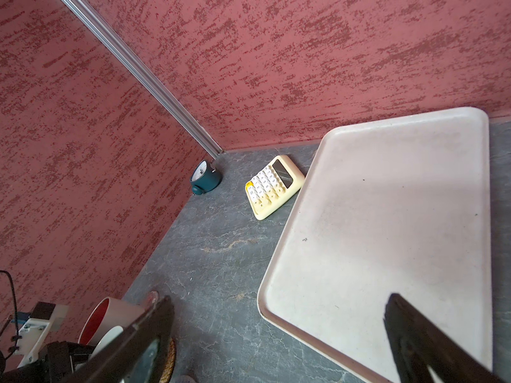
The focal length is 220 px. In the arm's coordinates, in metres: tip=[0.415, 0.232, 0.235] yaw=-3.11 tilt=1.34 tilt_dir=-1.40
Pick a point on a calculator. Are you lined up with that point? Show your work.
Calculator: pixel (277, 182)
Where the gripper would land if lowered vertically: (387, 381)
Gap right in the picture ≈ -0.104 m
Gap up in the picture ≈ 0.316 m
Picture right, in the arm's axes = (cos(yaw), sin(yaw)) = (cos(-3.11), sin(-3.11)) = (-1.000, -0.032)
Picture up, in the arm's axes = (-sin(yaw), cos(yaw)) = (0.032, -1.000)
Move = gap right · picture right + gap up · picture up = -0.104 · (-1.000, -0.032) + 0.316 · (0.032, -1.000) = (0.114, -0.313) m
Goal = tip + move = (0.415, 0.232) + (0.114, -0.313) = (0.529, -0.081) m
Length of the move = √(0.114² + (-0.313)²) = 0.333 m
Lined up (within 0.02 m)? 0.333 ≥ 0.02, so no
